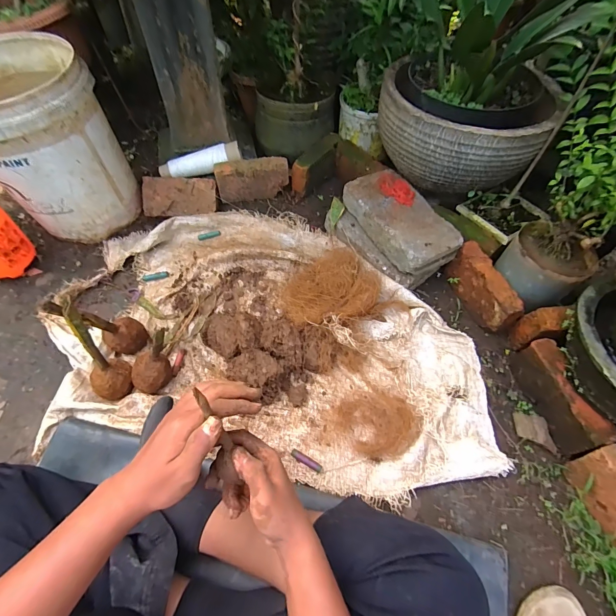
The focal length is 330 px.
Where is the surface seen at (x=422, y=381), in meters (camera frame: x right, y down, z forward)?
(0.237, 0.153, 0.692)

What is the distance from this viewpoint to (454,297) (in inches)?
31.19

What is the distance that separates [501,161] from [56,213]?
0.999 m

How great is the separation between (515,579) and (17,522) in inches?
28.25

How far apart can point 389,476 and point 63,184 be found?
90.8 cm

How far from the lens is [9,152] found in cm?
65.7

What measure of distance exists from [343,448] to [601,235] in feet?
2.013

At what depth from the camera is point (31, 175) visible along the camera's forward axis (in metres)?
0.710

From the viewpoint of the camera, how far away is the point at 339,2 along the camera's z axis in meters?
0.957

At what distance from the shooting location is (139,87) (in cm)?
121.3

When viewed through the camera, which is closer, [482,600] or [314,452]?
[482,600]

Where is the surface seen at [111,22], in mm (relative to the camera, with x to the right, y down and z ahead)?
(-809, -1176, 1379)

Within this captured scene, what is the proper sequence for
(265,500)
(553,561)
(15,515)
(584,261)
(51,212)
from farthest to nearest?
(51,212)
(584,261)
(553,561)
(15,515)
(265,500)

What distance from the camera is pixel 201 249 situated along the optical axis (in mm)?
862

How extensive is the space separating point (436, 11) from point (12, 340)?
1.140 metres

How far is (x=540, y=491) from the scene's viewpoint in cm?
58.5

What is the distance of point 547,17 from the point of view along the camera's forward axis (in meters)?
0.594

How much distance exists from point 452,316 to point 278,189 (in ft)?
1.913

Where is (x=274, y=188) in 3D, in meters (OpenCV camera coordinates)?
(-0.096, -0.341, 0.953)

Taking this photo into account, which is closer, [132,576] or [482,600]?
[482,600]

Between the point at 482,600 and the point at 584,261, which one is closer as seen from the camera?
the point at 482,600

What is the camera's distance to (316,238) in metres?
0.893

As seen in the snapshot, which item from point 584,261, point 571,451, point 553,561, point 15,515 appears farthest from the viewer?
point 584,261
